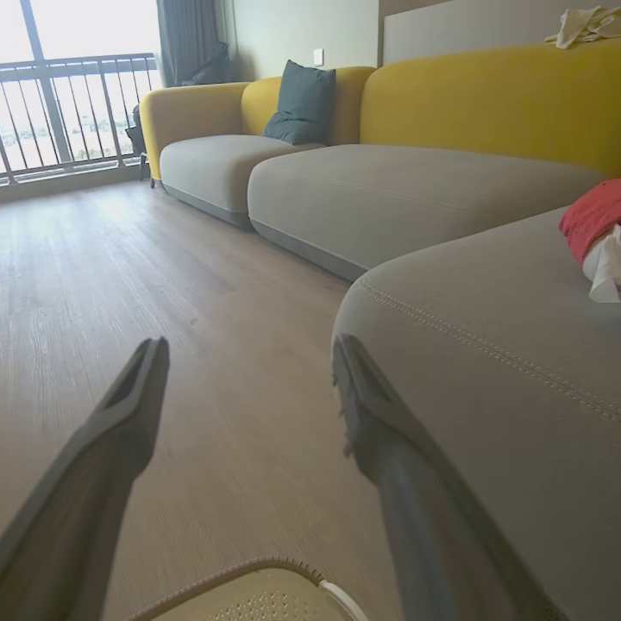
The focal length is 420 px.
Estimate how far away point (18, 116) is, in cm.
297.1
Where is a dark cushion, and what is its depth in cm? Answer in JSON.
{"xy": [299, 123], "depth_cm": 192.0}
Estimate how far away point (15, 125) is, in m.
2.981
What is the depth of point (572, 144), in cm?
111.9
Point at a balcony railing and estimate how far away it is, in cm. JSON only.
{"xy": [9, 122], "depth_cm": 295.2}
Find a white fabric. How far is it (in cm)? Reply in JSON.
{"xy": [599, 22], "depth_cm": 111.9}
